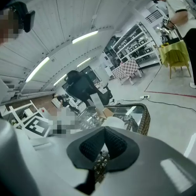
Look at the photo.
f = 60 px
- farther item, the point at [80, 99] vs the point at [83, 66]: point at [83, 66]
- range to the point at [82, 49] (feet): 9.8
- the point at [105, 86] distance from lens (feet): 3.5
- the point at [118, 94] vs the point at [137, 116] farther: point at [118, 94]
